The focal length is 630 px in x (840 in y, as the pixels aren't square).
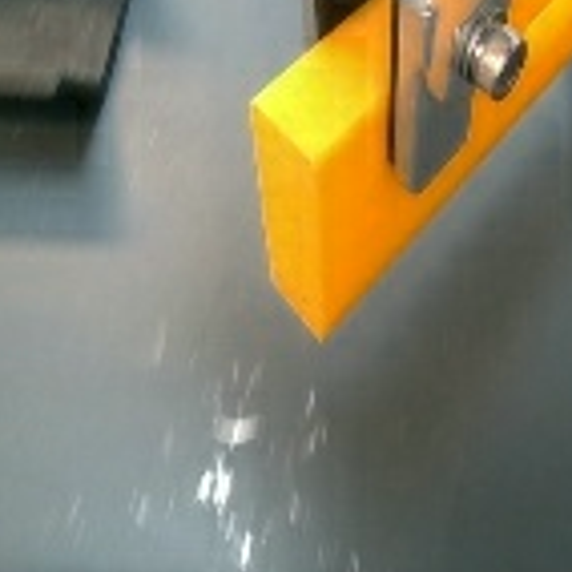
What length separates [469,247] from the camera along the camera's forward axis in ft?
0.771

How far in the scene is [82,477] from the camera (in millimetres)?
215

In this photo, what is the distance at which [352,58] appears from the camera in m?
0.139

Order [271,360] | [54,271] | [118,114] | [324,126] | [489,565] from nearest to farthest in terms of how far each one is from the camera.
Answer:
1. [324,126]
2. [489,565]
3. [271,360]
4. [54,271]
5. [118,114]

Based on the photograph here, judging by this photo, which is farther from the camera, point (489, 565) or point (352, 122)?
point (489, 565)

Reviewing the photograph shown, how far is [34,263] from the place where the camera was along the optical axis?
0.811 feet

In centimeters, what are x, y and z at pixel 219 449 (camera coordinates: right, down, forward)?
(-2.1, 4.0, 21.4)

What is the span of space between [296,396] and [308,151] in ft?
0.331

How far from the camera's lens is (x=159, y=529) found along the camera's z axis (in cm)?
20.6

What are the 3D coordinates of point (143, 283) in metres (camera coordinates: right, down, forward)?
(-0.052, -0.001, 0.240)

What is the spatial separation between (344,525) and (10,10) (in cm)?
22.5

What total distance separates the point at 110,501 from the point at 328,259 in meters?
0.105

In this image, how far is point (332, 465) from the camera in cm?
20.9

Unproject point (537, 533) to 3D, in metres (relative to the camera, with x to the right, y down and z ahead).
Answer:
(0.080, 0.059, 0.195)

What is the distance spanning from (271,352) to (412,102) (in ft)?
0.371

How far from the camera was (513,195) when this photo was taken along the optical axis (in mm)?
242

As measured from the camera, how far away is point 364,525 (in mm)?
201

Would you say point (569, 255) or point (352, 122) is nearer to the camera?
point (352, 122)

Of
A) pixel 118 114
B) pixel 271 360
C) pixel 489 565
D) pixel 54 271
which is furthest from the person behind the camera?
pixel 118 114

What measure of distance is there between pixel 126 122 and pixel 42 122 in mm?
36

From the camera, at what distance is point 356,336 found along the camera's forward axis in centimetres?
22.5

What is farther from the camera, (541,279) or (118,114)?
(118,114)

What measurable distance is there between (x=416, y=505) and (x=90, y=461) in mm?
107
